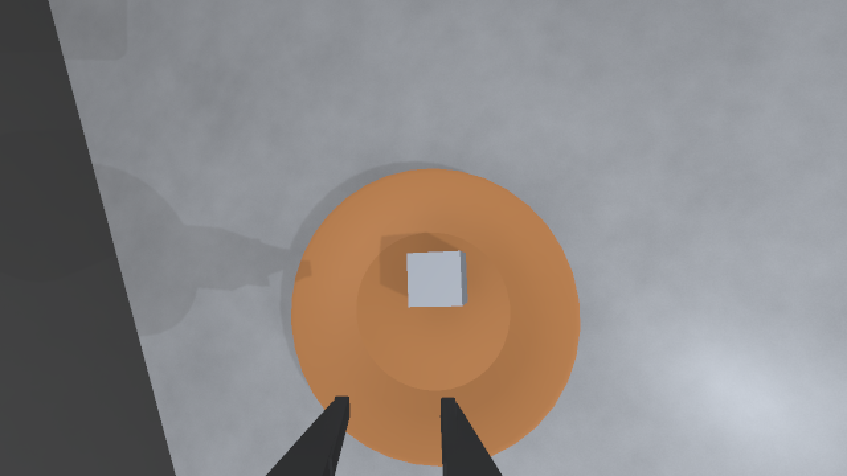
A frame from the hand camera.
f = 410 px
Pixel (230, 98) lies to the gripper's left.
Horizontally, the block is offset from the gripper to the right.
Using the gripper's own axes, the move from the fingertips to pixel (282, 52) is 10.4 centimetres to the left, 14.6 centimetres up and 23.2 centimetres forward.
